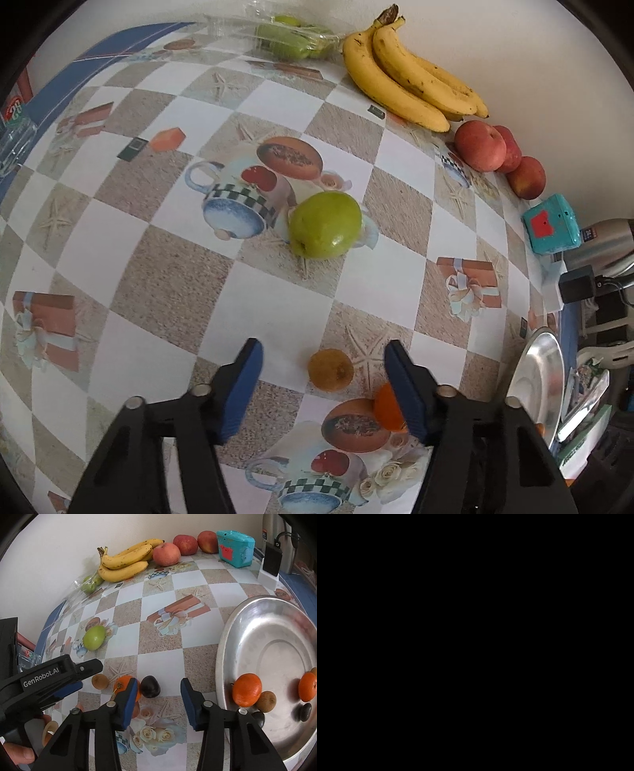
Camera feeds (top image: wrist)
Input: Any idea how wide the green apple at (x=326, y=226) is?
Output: 4.3 centimetres.
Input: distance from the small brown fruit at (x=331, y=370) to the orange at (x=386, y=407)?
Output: 4.4 centimetres.
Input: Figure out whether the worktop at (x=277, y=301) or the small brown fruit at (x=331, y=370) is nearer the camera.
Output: The small brown fruit.
